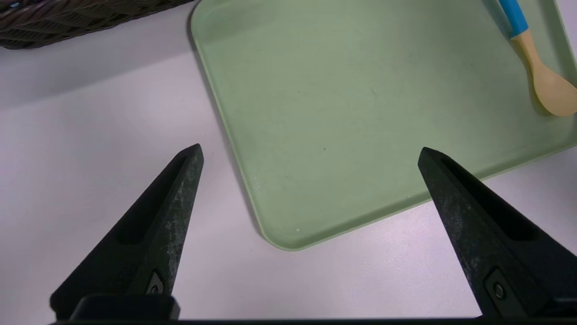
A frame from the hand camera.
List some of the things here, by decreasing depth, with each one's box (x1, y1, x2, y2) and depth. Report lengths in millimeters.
- wooden spoon: [499, 0, 577, 116]; 316 mm
- green tray: [191, 0, 577, 250]; 305 mm

